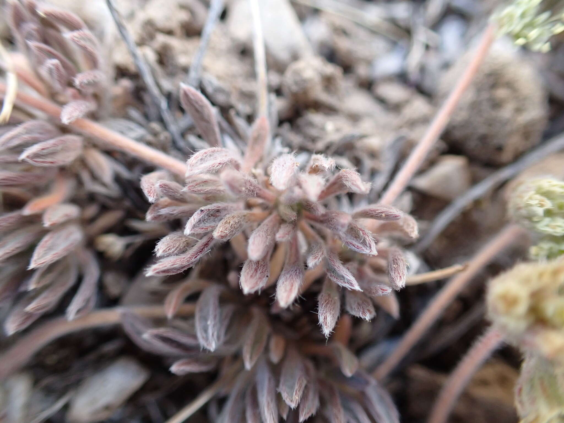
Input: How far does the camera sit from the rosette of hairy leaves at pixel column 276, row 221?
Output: 4.5 centimeters
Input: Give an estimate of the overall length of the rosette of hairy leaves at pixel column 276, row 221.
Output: 2.5 centimeters
